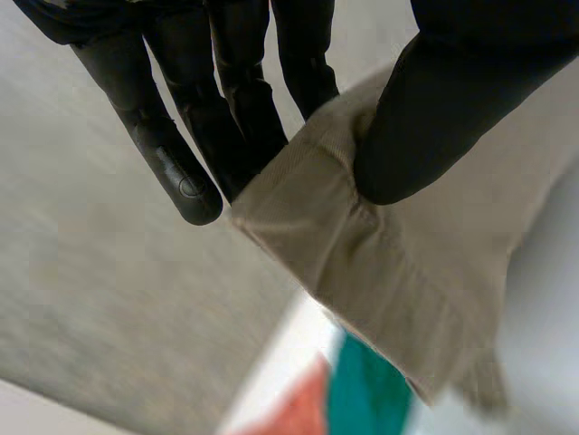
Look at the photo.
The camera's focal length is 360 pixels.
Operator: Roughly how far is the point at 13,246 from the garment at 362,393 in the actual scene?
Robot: 60.6 cm
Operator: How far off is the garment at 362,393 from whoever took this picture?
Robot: 37.5 cm
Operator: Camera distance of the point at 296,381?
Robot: 61.8 cm
